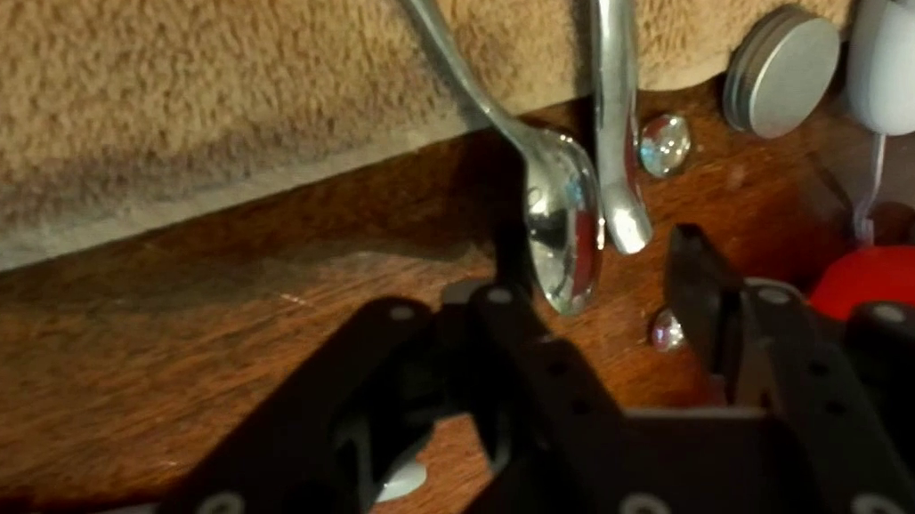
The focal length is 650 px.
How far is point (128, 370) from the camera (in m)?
0.138
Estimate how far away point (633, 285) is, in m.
0.226
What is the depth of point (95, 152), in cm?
11.8
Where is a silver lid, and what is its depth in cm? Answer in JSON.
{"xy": [782, 66], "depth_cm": 20.8}
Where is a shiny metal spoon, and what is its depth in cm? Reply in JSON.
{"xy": [562, 199], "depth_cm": 16.9}
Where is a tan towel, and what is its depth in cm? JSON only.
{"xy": [165, 66], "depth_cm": 11.9}
